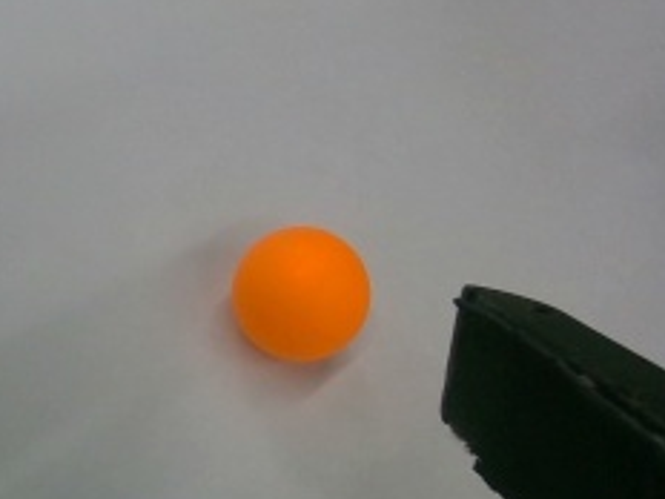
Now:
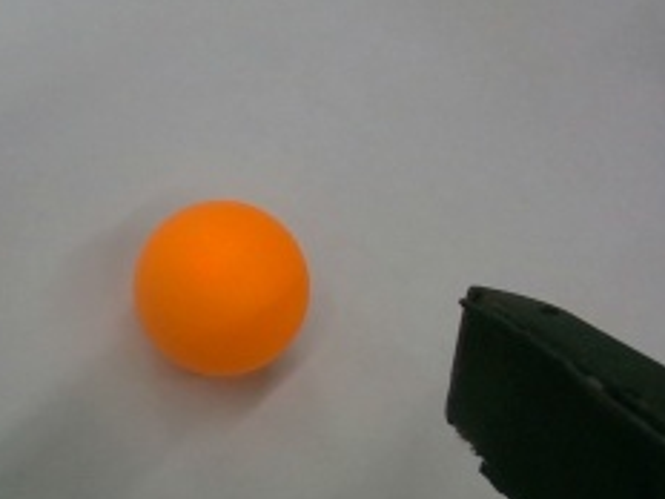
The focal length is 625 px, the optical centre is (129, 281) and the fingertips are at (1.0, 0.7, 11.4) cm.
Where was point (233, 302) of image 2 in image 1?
[313, 306]
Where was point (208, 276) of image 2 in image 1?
[296, 285]
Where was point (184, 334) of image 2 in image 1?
[269, 331]
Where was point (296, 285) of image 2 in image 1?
[360, 296]
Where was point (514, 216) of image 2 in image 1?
[527, 260]
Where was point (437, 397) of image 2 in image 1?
[435, 395]
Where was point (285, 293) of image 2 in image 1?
[350, 302]
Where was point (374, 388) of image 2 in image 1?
[406, 386]
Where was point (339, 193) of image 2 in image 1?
[385, 230]
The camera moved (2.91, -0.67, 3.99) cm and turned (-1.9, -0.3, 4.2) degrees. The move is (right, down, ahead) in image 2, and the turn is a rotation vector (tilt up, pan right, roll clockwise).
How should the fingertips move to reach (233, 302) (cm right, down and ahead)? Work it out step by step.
Match in image 1: (313, 306)
Lens distortion: small
With the camera's turn undone = (313, 306) rotated by (1.9, 0.3, -4.2) degrees = (317, 272)
Disparity in x = 317 - 233 = 84 px
Pixels from centre = 317 - 129 = 188 px
Depth = (focal length * move right - pixels from centre * move ahead) / disparity = (625 * 2.91 - 188 * 3.99) / 84 = (1818.75 - 750.12) / 84 = 1068.63 / 84 = 12.7 cm
Right of the camera = (x - centre x) * depth / focal length = (233 - 129) * 12.7 / 625 = 2.1 cm
Down from the camera = (y - centre y) * depth / focal length = (302 - 281) * 12.7 / 625 = 0.4 cm
Offset = (right, down, depth) - fingertips = (2.1, 0.4, 12.7) - (1.0, 0.7, 11.4) = (1.1, -0.3, 1.3) cm
Between the fingers? maybe
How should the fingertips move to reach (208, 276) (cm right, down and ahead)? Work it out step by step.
Match in image 1: (296, 285)
Lens distortion: small
With the camera's turn undone = (296, 285) rotated by (1.9, 0.3, -4.2) degrees = (299, 252)
Disparity in x = 299 - 208 = 91 px
Pixels from centre = 299 - 129 = 170 px
Depth = (focal length * move right - pixels from centre * move ahead) / disparity = (625 * 2.91 - 170 * 3.99) / 91 = (1818.75 - 678.3) / 91 = 1140.45 / 91 = 12.5 cm
Right of the camera = (x - centre x) * depth / focal length = (208 - 129) * 12.5 / 625 = 1.6 cm
Down from the camera = (y - centre y) * depth / focal length = (276 - 281) * 12.5 / 625 = -0.1 cm
Offset = (right, down, depth) - fingertips = (1.6, -0.1, 12.5) - (1.0, 0.7, 11.4) = (0.6, -0.8, 1.1) cm
Between the fingers? maybe
